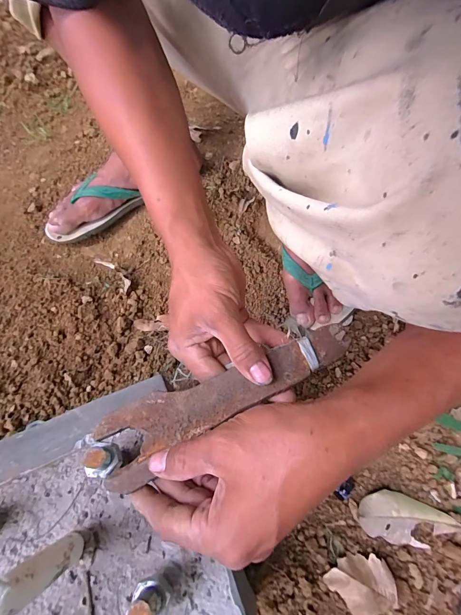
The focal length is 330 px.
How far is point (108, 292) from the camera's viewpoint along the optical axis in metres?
0.486

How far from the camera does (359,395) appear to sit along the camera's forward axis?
0.190 m

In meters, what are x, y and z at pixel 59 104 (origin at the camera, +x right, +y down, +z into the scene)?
(-0.343, -0.407, 0.666)

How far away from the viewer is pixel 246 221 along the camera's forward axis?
51.6 centimetres

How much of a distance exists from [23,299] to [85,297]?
0.091 meters

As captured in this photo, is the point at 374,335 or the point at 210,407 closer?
the point at 210,407

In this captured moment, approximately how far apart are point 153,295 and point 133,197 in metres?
0.161

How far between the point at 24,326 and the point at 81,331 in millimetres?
84

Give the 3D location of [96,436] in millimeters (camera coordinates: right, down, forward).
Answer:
(-98, 94, 244)

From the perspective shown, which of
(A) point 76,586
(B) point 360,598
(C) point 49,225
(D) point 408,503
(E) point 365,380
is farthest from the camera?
(C) point 49,225

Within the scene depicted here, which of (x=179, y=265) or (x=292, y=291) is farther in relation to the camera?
(x=292, y=291)

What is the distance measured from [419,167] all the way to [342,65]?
0.251 ft

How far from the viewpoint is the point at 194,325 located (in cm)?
26.7

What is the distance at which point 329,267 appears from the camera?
0.185m

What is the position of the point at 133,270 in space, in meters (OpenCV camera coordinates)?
(-0.147, -0.056, 0.503)

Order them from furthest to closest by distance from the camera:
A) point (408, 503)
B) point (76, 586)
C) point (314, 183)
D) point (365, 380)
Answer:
point (408, 503)
point (76, 586)
point (365, 380)
point (314, 183)

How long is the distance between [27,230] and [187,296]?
418 mm

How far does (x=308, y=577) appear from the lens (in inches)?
13.26

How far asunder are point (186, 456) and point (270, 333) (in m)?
0.128

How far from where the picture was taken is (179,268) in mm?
271

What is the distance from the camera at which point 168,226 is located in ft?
0.919

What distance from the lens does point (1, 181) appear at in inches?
23.08

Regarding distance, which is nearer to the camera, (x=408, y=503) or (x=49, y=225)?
(x=408, y=503)
